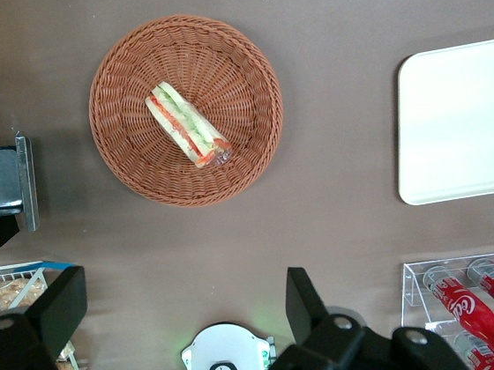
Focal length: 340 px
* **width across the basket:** 290 millimetres
